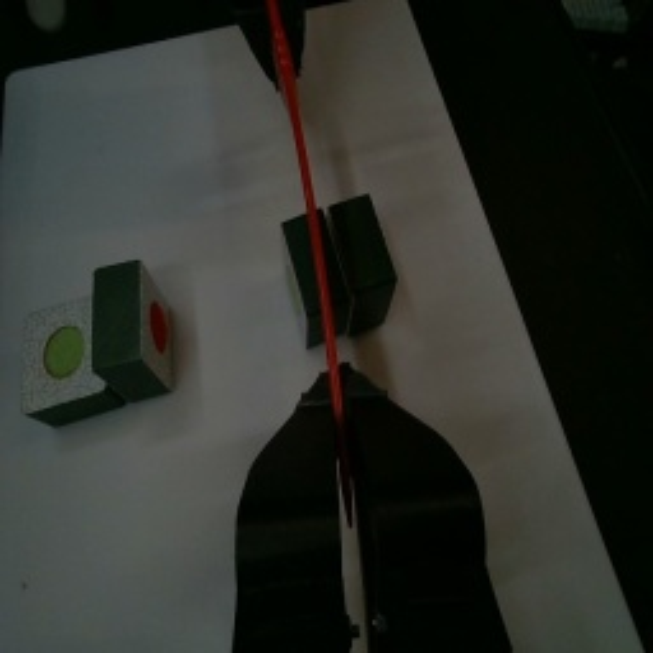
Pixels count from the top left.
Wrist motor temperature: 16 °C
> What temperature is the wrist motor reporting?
The wrist motor is reporting 16 °C.
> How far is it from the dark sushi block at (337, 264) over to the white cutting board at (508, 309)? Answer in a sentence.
Going straight from the dark sushi block at (337, 264) to the white cutting board at (508, 309) covers 9.7 centimetres.
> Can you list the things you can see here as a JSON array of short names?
["dark gripper fingers", "red strip", "toy sushi blocks", "white board or sheet", "dark surface"]
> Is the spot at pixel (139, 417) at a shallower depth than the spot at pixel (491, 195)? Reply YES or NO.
YES
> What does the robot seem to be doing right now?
It seems to be handling toy sushi pieces on a white surface.
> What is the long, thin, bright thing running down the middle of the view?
A red strip or stick
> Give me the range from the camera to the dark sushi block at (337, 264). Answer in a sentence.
Seen from the camera, the dark sushi block at (337, 264) lies at a depth of 16.7 centimetres.
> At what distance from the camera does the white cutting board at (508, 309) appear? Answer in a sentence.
The distance from the camera to the white cutting board at (508, 309) comes out to 20.2 centimetres.
